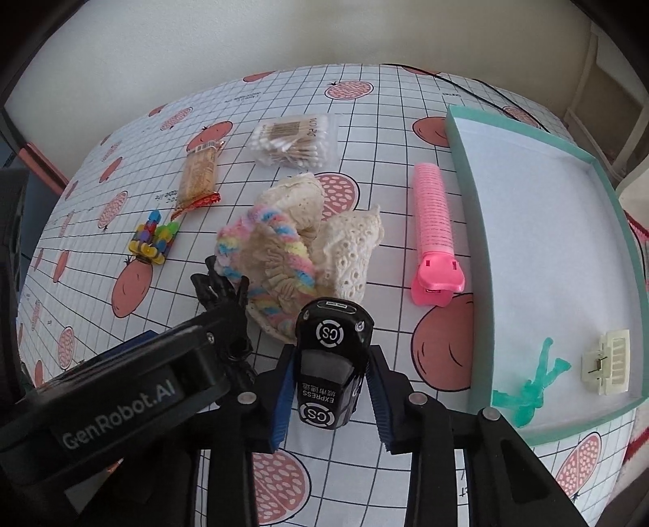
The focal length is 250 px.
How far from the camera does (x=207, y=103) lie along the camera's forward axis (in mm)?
321

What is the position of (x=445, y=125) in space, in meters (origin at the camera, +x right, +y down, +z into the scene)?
(0.123, -0.171, 0.203)

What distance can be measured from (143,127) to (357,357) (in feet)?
2.110

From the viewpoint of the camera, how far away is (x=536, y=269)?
0.474 feet

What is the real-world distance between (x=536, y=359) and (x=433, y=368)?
8.1cm

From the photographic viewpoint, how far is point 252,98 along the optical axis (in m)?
0.293

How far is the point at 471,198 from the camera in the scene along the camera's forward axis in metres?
0.154

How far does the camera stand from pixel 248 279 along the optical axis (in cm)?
14.5

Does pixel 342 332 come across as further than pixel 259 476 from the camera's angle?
No

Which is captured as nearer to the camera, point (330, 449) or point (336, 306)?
point (336, 306)

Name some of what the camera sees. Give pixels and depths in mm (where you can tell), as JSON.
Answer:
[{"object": "pink hair roller", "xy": [432, 215], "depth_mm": 147}, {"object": "snack bar", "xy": [199, 176], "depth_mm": 197}, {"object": "cream clip", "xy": [607, 361]}, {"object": "black toy car", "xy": [333, 333], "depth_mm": 100}, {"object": "rainbow scrunchie", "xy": [284, 243], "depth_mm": 116}, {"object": "teal tray", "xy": [467, 170], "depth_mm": 157}]

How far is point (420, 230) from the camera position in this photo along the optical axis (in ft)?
0.489

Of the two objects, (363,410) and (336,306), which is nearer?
(336,306)

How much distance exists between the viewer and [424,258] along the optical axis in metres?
0.137

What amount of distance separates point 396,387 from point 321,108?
1.009 feet

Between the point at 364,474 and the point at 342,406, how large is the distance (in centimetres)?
6.3

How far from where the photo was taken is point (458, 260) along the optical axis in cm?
16.1

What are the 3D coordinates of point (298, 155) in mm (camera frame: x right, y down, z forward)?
(-26, -112, 192)
